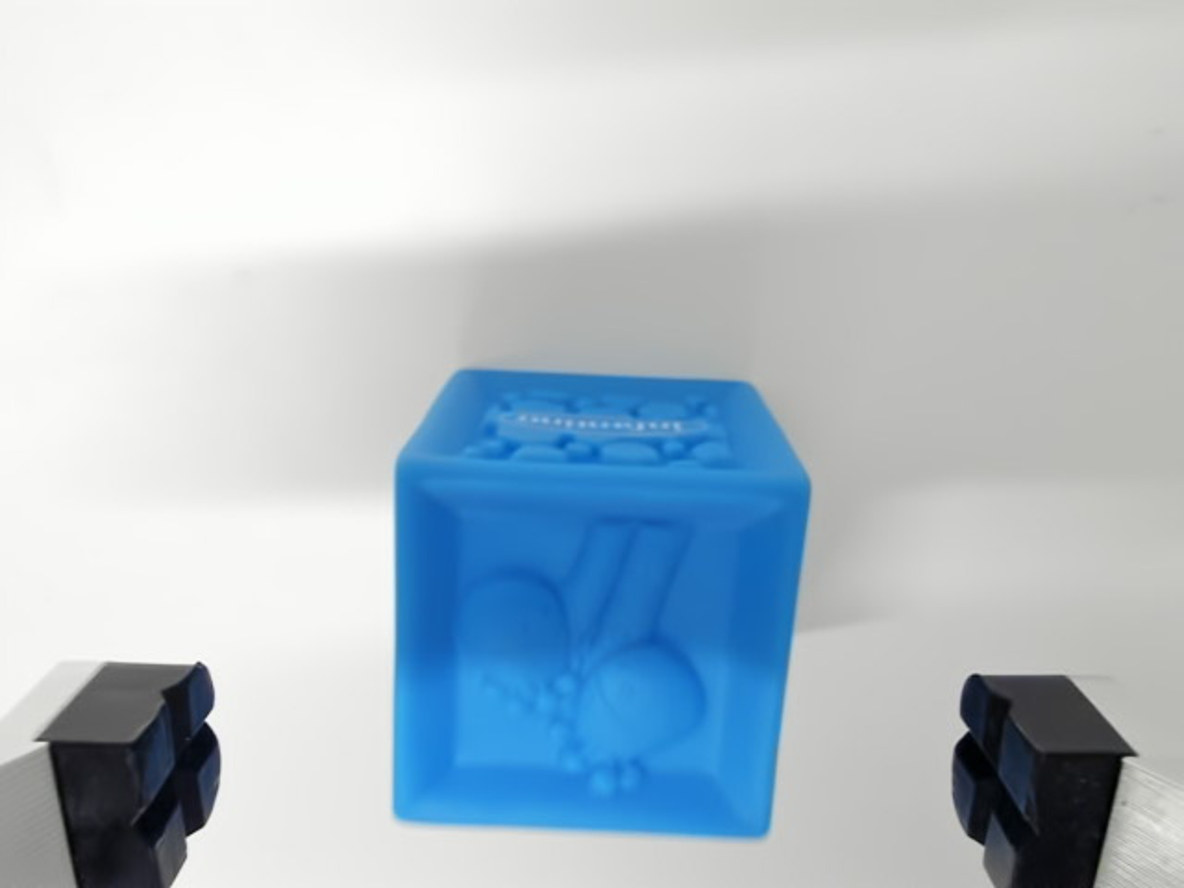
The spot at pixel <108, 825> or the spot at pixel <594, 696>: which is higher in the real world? the spot at pixel <108, 825>
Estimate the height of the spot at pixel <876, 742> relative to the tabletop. about 0.0 cm
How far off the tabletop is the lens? about 16.1 cm
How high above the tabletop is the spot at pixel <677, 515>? about 4.7 cm
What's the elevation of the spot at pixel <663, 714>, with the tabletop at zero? about 4.8 cm
